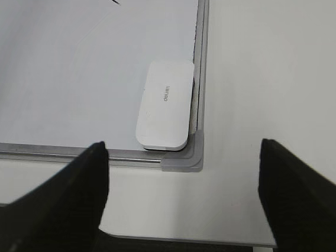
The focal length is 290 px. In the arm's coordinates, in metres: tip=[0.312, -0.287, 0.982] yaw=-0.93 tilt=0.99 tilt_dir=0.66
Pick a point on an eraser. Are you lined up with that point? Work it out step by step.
Eraser: pixel (164, 104)
Where the gripper would land if it went straight down: (186, 236)
Offset right in the image ≈ -0.023 m
Offset up in the image ≈ 0.148 m
Image right, in the arm's axes = (cos(yaw), sin(yaw)) = (cos(-0.93), sin(-0.93)) = (0.598, -0.802)
Image up, in the arm's axes = (-sin(yaw), cos(yaw)) = (0.802, 0.598)
Move = offset right · image right + offset up · image up = -0.023 · (0.598, -0.802) + 0.148 · (0.802, 0.598) = (0.105, 0.107) m
Goal = tip + move = (0.312, -0.287) + (0.105, 0.107) = (0.417, -0.180) m
Length of the move = √(0.105² + 0.107²) = 0.150 m
Lined up (within 0.02 m)? 0.150 ≥ 0.02, so no
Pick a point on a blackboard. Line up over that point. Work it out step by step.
Blackboard: pixel (199, 58)
Where the gripper would land if it went straight down: (186, 236)
Offset right in the image ≈ 0.026 m
Offset up in the image ≈ 0.240 m
Image right, in the arm's axes = (cos(yaw), sin(yaw)) = (cos(-0.93), sin(-0.93)) = (0.598, -0.802)
Image up, in the arm's axes = (-sin(yaw), cos(yaw)) = (0.802, 0.598)
Move = offset right · image right + offset up · image up = 0.026 · (0.598, -0.802) + 0.240 · (0.802, 0.598) = (0.208, 0.123) m
Goal = tip + move = (0.312, -0.287) + (0.208, 0.123) = (0.520, -0.164) m
Length of the move = √(0.208² + 0.123²) = 0.242 m
Lined up before moving (within 0.02 m)? 0.242 ≥ 0.02, so no
